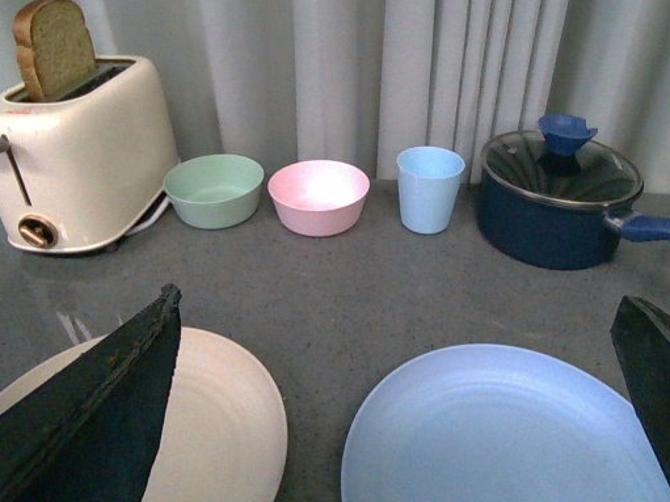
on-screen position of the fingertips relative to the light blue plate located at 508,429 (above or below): above
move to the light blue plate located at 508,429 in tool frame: right by 10.7 centimetres, then down by 27.2 centimetres, then forward by 16.8 centimetres
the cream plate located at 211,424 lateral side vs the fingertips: left
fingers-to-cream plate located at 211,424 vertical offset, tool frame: down by 26.6 centimetres
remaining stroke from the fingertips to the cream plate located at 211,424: 16.8 centimetres
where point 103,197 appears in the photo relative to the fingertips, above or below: above
